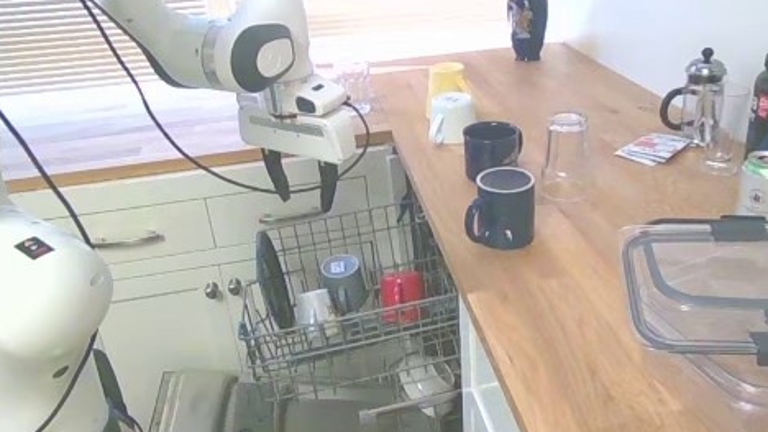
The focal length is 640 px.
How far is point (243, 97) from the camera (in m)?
0.99
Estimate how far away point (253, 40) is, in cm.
79.5
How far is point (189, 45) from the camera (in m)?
0.81
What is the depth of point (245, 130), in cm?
100.0
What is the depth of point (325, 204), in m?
0.99
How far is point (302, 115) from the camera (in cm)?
91.1
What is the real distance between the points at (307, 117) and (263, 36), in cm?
14.5
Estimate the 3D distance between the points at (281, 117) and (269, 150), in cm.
9.2
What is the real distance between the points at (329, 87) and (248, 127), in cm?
16.2
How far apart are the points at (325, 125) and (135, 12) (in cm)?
27.7
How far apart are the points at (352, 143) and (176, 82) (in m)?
0.25
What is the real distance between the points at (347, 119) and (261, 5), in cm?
19.6
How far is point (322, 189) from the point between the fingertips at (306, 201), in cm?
6.1
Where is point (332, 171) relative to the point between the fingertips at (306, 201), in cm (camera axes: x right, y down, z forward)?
5.0, -4.9, -5.0
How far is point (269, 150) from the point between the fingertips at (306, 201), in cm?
9.9
